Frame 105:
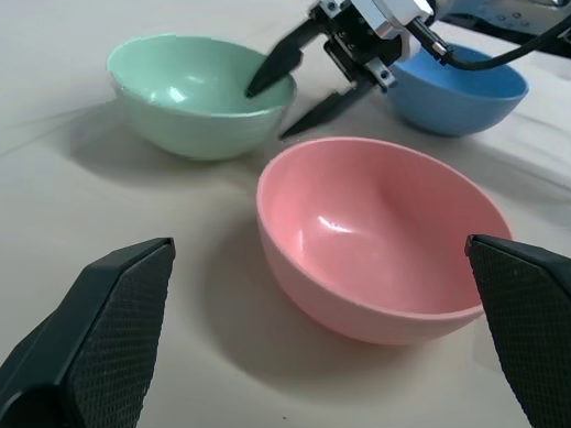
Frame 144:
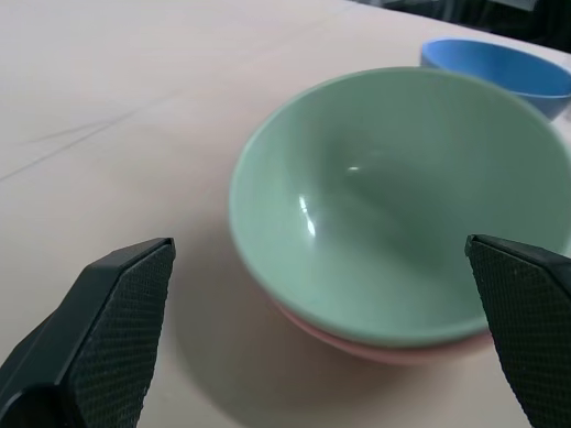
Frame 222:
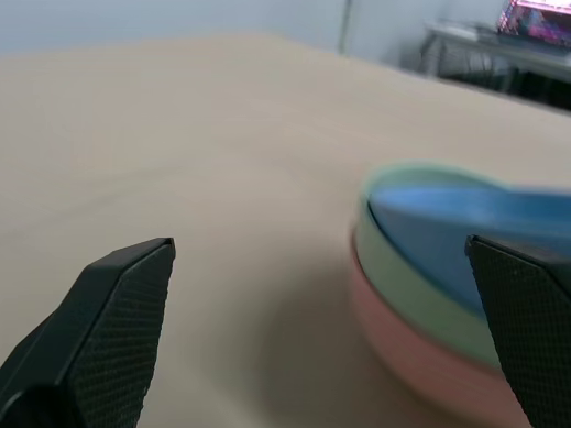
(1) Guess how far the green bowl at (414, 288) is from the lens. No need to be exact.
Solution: 16 cm.
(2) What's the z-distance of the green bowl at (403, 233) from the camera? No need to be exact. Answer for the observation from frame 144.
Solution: 23 cm.
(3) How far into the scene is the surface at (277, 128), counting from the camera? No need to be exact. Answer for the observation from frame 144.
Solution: 21 cm.
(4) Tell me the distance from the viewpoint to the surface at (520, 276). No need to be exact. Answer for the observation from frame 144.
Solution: 8 cm.
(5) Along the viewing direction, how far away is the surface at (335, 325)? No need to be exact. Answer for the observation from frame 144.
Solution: 15 cm.
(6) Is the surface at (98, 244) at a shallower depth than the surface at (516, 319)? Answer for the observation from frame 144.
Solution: No.
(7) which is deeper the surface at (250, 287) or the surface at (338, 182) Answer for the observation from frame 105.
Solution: The surface at (338, 182).
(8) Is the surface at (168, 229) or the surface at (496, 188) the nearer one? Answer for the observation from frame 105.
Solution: The surface at (168, 229).
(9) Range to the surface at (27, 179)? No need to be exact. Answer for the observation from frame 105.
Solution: 26 cm.
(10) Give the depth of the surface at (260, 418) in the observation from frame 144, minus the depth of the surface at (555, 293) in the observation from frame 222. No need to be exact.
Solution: 10 cm.
